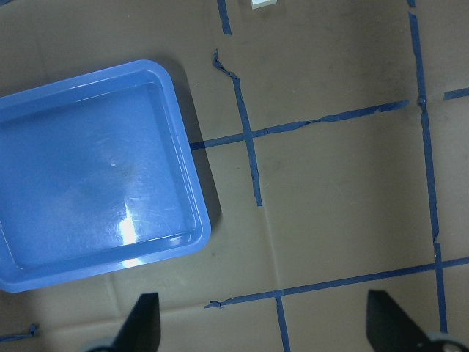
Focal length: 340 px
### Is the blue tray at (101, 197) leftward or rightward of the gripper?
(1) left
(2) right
1

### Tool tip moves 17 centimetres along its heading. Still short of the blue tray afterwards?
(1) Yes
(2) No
1

